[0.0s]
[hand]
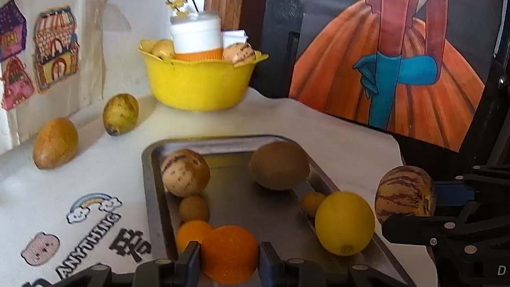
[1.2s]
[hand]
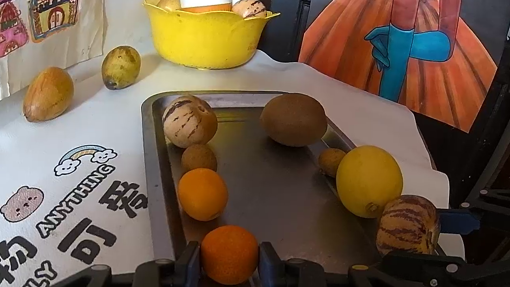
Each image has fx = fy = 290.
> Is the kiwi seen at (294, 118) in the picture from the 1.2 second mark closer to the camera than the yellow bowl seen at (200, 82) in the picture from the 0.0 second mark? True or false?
true
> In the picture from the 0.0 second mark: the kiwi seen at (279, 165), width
7 centimetres
